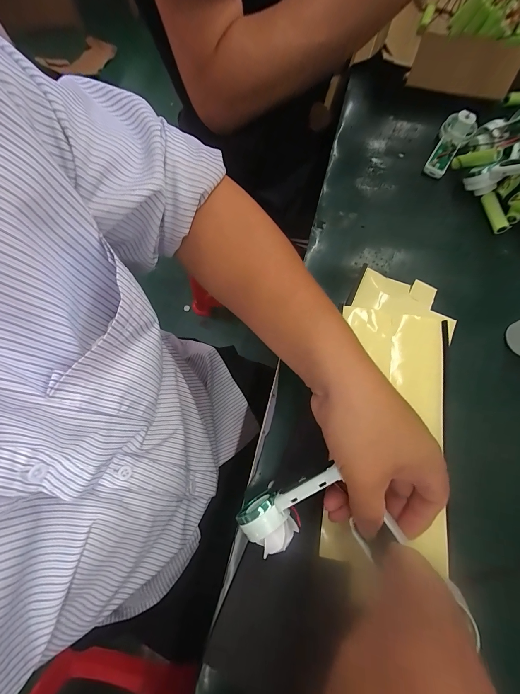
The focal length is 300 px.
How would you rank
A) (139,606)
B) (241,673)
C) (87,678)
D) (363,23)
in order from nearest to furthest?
(241,673) → (363,23) → (139,606) → (87,678)

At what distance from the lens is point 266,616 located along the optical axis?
0.247 m

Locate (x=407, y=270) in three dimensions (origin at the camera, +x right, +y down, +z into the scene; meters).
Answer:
(0.164, -0.085, 0.332)

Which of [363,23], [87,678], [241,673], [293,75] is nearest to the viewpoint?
[241,673]

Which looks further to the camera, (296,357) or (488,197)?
(488,197)

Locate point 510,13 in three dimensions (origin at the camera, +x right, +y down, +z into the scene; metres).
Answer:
(0.338, -0.450, 0.403)

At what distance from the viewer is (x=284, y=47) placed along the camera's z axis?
0.969ft

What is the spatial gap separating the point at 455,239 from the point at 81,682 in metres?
1.126

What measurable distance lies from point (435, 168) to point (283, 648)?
51.2 cm

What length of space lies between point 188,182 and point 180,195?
0.012 metres

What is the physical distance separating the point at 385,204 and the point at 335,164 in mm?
81

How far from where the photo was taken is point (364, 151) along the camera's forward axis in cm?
38.1

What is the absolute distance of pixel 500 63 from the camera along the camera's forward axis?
0.426m

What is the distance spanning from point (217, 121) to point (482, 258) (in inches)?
15.15

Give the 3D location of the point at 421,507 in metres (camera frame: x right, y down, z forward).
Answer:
(0.118, 0.117, 0.217)

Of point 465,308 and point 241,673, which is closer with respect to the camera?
point 241,673

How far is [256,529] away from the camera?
218mm

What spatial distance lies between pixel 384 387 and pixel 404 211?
292mm

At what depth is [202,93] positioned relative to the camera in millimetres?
363

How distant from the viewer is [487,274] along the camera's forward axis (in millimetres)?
322

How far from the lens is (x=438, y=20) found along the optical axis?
19.53 inches

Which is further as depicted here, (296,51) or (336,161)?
(336,161)

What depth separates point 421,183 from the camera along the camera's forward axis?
38.1 centimetres
